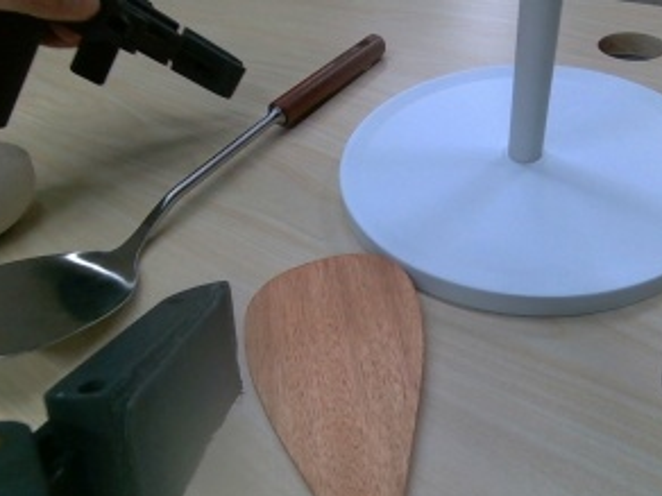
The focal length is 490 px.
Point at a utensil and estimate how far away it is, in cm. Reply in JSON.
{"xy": [332, 320], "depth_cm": 20.9}
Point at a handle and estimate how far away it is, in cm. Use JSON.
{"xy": [338, 73], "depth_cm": 34.9}
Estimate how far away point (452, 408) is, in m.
0.18
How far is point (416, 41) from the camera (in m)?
0.40
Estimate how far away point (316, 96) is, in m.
0.34
